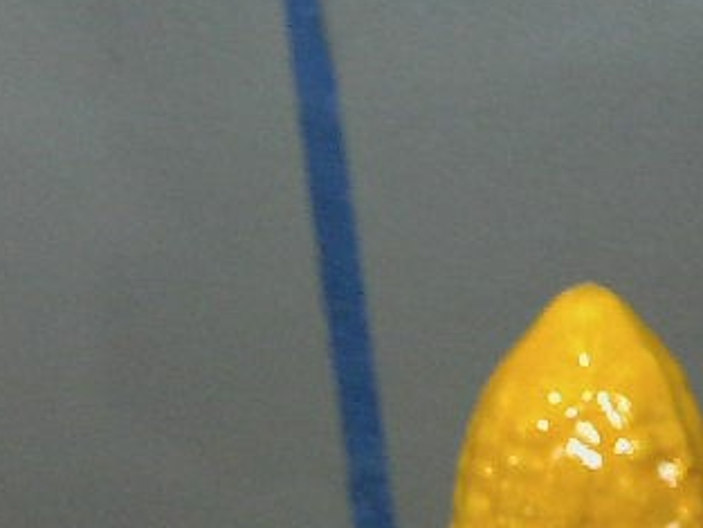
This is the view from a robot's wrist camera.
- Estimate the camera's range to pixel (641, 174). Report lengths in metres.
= 0.225
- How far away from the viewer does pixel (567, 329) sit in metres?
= 0.133
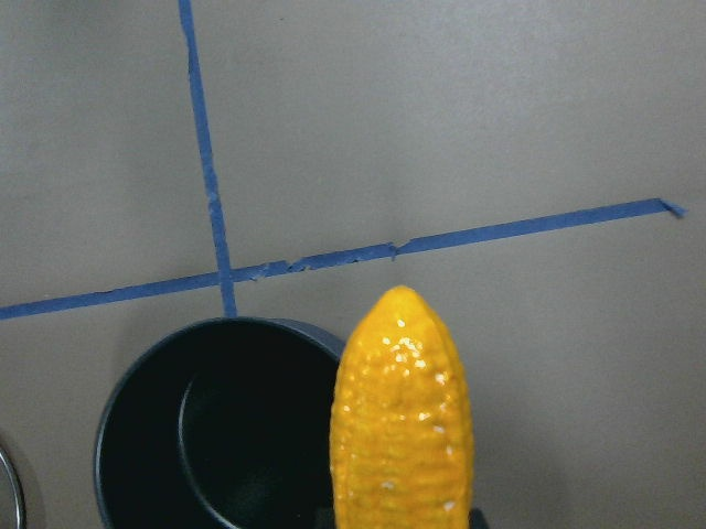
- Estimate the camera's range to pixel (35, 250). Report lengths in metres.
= 0.407
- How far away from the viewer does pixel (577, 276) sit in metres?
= 0.353
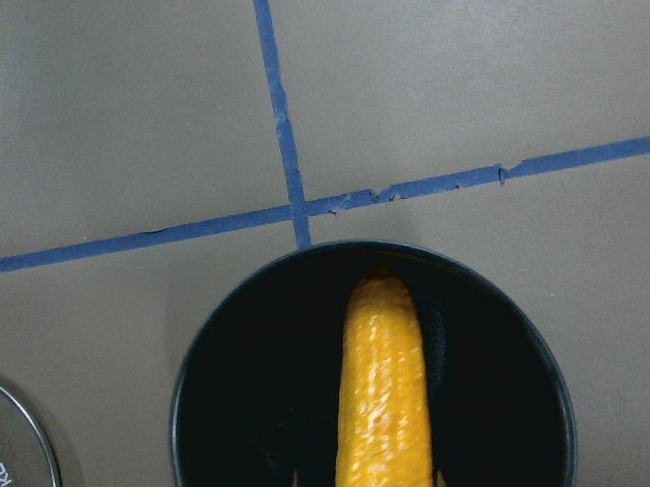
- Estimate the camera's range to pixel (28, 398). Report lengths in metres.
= 0.317
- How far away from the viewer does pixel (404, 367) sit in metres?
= 0.213
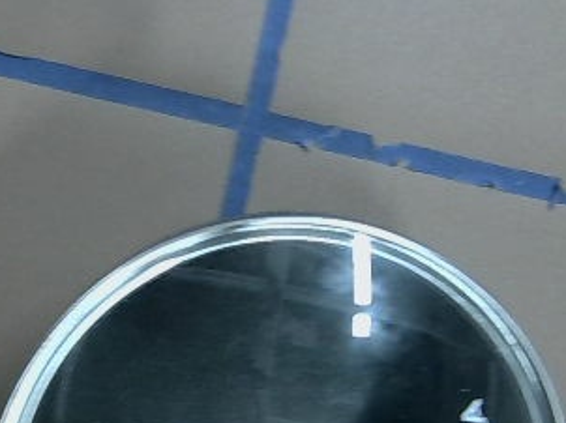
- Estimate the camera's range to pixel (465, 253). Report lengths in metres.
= 0.363
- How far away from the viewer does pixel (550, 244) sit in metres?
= 0.369
